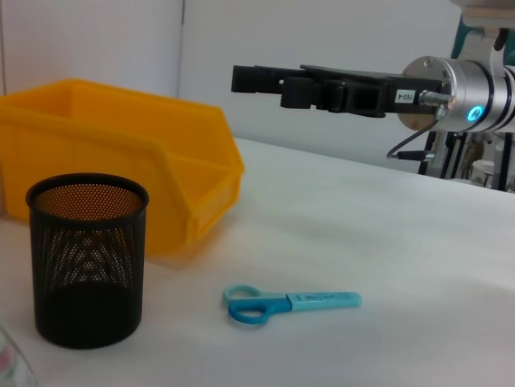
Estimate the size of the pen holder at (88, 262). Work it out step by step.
Real size ≈ 12.8 cm
Edges: (87, 173), (87, 348)
Size in the image = 348 − 173 = 175 px
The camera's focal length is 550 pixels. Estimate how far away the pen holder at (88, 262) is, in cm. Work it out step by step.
Distance = focal length × real size ÷ size in the image = 550 × 12.8 ÷ 175 = 40.2 cm
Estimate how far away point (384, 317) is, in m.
0.47
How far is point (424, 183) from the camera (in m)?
0.79
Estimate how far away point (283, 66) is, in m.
0.85
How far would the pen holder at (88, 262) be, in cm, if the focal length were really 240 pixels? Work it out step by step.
Distance = focal length × real size ÷ size in the image = 240 × 12.8 ÷ 175 = 17.6 cm
